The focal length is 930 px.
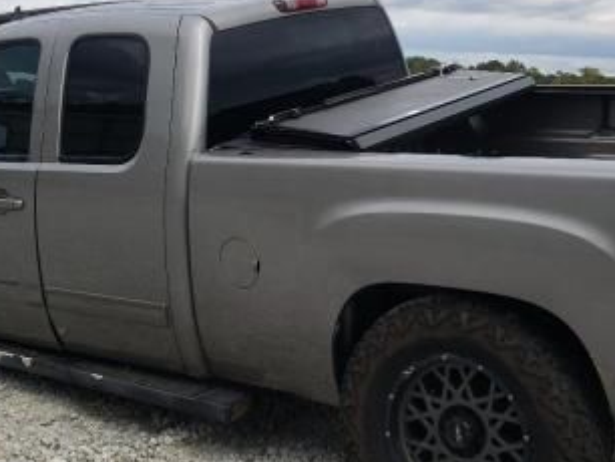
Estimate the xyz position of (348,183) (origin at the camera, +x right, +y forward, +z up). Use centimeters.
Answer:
(13, 305, 16)

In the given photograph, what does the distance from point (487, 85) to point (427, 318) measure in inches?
67.2

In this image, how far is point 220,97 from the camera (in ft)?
11.8

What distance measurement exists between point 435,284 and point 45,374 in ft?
6.44

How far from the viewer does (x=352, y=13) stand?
4.46 meters

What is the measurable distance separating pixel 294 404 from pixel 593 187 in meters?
2.13

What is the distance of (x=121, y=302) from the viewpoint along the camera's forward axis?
369 cm

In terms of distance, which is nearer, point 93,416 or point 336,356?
point 336,356

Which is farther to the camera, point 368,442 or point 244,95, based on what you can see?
point 244,95

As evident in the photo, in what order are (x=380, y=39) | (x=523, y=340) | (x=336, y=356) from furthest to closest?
(x=380, y=39)
(x=336, y=356)
(x=523, y=340)

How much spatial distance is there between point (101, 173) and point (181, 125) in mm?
418

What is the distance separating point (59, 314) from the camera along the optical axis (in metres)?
3.96

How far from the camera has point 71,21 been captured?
3.96 m

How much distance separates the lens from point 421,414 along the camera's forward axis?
2976mm

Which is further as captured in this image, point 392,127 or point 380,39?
point 380,39

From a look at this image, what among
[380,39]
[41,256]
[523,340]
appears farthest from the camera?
[380,39]

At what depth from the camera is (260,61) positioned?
3788 millimetres

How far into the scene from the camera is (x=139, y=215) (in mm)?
3559

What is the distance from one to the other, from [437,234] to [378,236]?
21 cm

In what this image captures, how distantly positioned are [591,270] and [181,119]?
63.8 inches

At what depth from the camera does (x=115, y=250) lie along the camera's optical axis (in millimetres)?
3662

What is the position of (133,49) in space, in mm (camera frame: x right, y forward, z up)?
(-693, 3677, 725)

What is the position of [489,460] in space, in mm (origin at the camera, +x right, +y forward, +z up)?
(543, 2858, -681)
